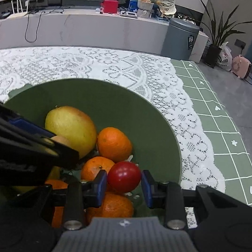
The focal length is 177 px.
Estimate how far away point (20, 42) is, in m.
1.279
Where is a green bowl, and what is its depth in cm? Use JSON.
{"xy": [139, 106], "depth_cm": 20.3}
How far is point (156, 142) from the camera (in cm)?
19.1
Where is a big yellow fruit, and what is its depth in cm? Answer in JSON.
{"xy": [71, 127], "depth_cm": 18.9}
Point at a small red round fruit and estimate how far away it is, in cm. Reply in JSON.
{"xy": [124, 176], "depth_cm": 13.8}
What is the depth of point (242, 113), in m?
1.150
